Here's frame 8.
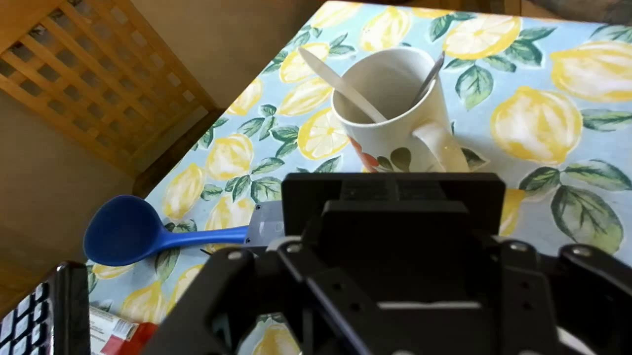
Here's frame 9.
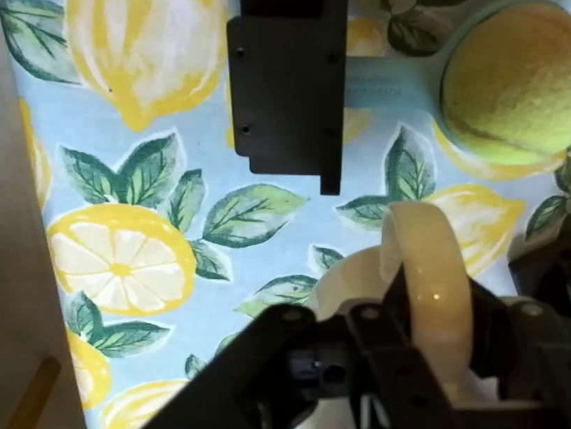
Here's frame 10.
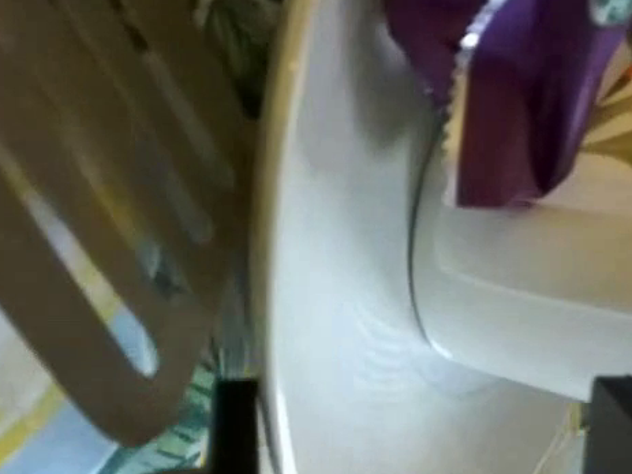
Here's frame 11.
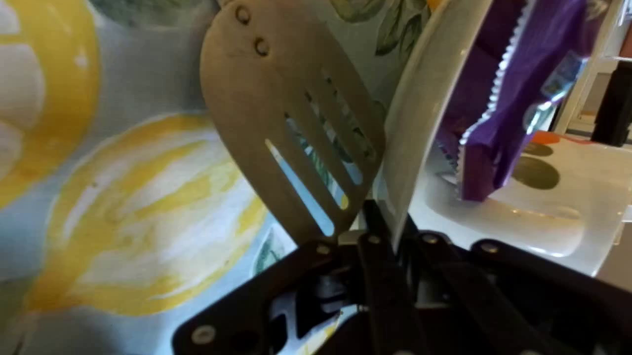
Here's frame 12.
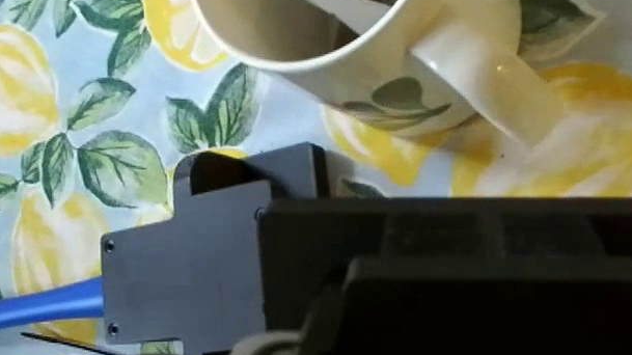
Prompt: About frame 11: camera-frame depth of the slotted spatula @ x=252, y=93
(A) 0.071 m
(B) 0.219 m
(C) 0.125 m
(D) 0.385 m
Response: C

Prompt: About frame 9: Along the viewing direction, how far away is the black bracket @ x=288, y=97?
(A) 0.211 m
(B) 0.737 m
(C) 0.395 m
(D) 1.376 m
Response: A

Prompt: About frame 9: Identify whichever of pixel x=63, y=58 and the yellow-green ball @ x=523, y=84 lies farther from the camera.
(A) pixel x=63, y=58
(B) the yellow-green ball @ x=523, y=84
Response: A

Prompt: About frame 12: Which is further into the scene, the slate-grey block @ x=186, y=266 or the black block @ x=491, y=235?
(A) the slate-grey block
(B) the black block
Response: A

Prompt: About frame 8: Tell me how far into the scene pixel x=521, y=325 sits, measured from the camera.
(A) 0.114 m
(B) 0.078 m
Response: B

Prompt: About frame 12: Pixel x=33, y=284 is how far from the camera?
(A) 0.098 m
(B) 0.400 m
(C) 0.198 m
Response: B

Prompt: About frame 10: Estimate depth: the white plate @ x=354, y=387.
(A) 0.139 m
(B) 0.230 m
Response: B

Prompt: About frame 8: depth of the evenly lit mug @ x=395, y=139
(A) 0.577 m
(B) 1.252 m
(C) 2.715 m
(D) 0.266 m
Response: D

